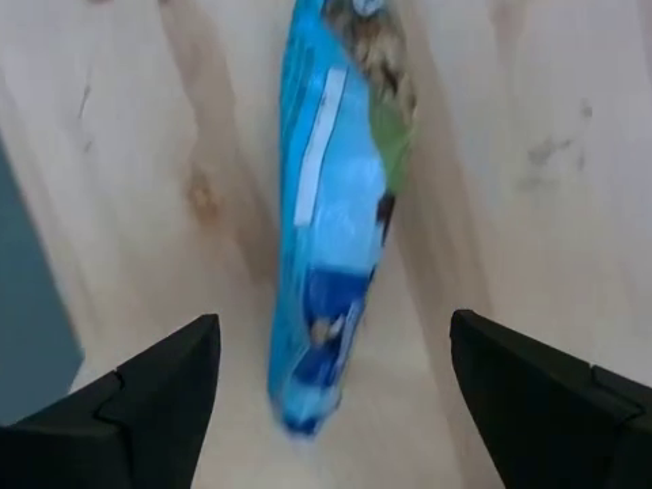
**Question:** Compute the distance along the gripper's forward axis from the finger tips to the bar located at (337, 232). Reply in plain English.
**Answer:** The approach depth from the fingertips to the bar located at (337, 232) is about 0.008 m.

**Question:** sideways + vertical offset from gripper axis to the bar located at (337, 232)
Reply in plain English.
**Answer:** To face the bar located at (337, 232) head-on, the hand should translate 0.001 m right and 0.022 m up.

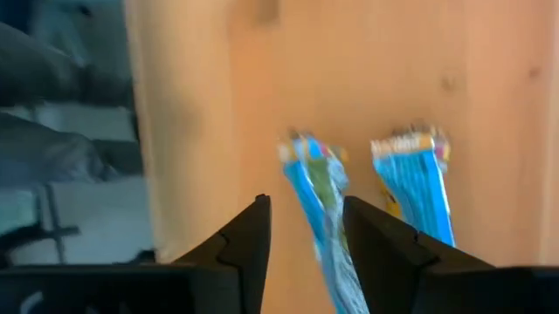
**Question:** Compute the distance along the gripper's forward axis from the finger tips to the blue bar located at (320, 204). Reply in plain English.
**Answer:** The approach depth from the fingertips to the blue bar located at (320, 204) is about 0.023 m.

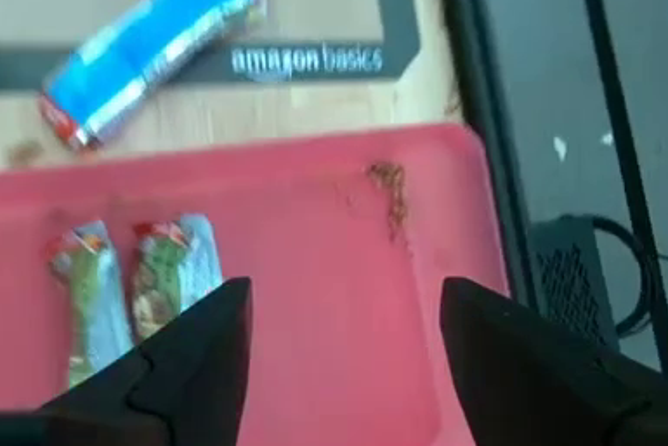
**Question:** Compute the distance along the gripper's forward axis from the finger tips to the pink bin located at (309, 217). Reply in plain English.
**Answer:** The approach depth from the fingertips to the pink bin located at (309, 217) is about 0.193 m.

